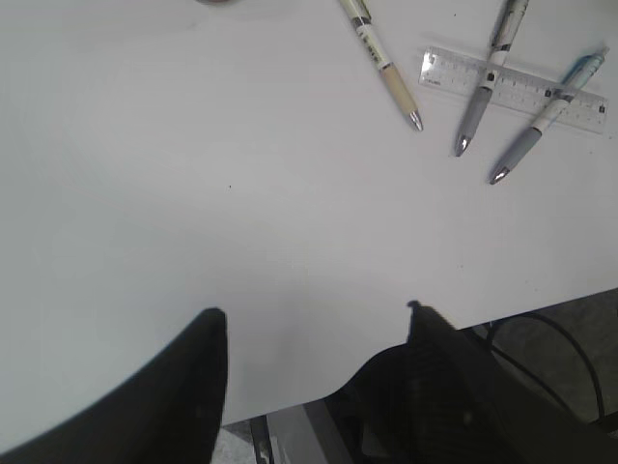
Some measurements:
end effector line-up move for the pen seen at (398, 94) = Right: 62 millimeters, up: 30 millimeters
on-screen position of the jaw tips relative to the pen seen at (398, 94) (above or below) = Below
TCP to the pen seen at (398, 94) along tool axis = 264 millimeters
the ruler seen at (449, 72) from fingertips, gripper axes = Right: 103 millimeters, up: 45 millimeters, forward: 284 millimeters
